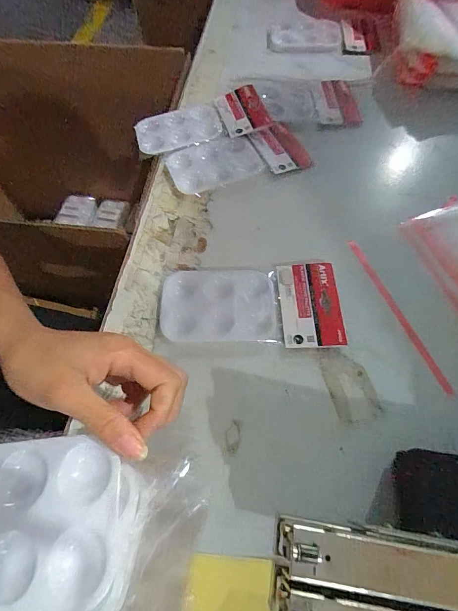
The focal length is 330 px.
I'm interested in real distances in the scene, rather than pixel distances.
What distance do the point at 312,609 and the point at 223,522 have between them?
0.126m

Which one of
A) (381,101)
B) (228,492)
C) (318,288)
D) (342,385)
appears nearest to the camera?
(228,492)

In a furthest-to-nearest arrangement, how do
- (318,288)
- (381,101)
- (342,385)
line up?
(381,101), (318,288), (342,385)

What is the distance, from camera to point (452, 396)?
1.069 ft

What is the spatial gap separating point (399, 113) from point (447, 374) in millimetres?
461

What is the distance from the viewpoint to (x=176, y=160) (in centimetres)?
46.6

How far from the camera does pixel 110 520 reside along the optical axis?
0.597 ft

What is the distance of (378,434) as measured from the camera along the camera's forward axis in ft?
1.017

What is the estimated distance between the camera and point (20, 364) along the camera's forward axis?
195 millimetres

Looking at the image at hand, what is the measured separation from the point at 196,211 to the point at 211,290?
128 millimetres

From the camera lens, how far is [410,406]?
12.71 inches

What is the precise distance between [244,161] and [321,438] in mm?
362

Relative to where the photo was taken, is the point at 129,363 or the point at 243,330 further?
the point at 243,330

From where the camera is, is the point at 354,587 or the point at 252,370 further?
the point at 252,370

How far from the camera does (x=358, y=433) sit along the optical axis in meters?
0.312

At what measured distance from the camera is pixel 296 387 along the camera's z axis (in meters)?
0.334

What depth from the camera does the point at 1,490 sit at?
200mm

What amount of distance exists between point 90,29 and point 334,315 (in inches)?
23.80

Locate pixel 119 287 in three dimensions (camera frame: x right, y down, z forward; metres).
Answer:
(-0.129, -0.022, 0.386)

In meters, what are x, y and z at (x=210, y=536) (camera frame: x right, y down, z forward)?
(-0.016, 0.194, 0.276)

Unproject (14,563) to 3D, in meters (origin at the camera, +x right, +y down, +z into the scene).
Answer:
(-0.119, 0.143, 0.179)

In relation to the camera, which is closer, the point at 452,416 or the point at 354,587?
the point at 354,587

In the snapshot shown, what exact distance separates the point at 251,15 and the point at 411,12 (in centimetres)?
29.6
